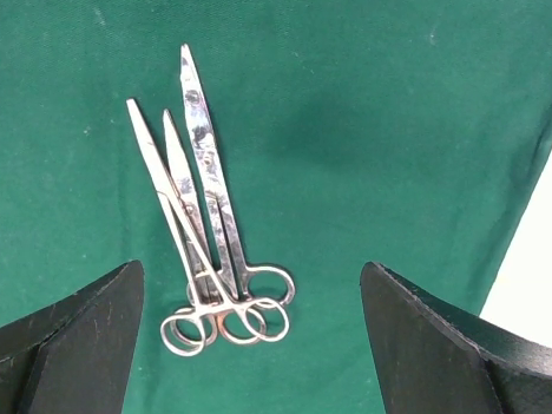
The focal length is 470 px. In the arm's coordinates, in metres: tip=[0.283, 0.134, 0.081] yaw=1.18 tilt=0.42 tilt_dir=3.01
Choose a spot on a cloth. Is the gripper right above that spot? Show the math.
Cloth: pixel (392, 71)
Where the gripper would land: (270, 188)
Gap right in the picture ≈ 0.047 m
Gap up in the picture ≈ 0.053 m
Picture right, in the arm's axes = (cos(yaw), sin(yaw)) = (cos(1.18), sin(1.18)) = (0.381, 0.925)
Picture up, in the arm's axes = (-sin(yaw), cos(yaw)) = (-0.925, 0.381)
Move = gap right · picture right + gap up · picture up = 0.047 · (0.381, 0.925) + 0.053 · (-0.925, 0.381) = (-0.031, 0.064) m
Target = tip + move = (0.283, 0.134) + (-0.031, 0.064) = (0.252, 0.198) m
Distance to move = √((-0.031)² + 0.064²) = 0.071 m
Lined up (within 0.02 m)? 0.071 ≥ 0.02, so no
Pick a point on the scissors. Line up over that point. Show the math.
Scissors: pixel (192, 315)
Where the gripper would land: (270, 188)
Gap right in the picture ≈ -0.041 m
Gap up in the picture ≈ -0.076 m
Picture right, in the arm's axes = (cos(yaw), sin(yaw)) = (cos(1.18), sin(1.18)) = (0.381, 0.925)
Picture up, in the arm's axes = (-sin(yaw), cos(yaw)) = (-0.925, 0.381)
Move = gap right · picture right + gap up · picture up = -0.041 · (0.381, 0.925) + (-0.076) · (-0.925, 0.381) = (0.055, -0.067) m
Target = tip + move = (0.283, 0.134) + (0.055, -0.067) = (0.338, 0.067) m
Distance to move = √(0.055² + (-0.067)²) = 0.087 m
Lined up before moving (within 0.02 m)? 0.087 ≥ 0.02, so no
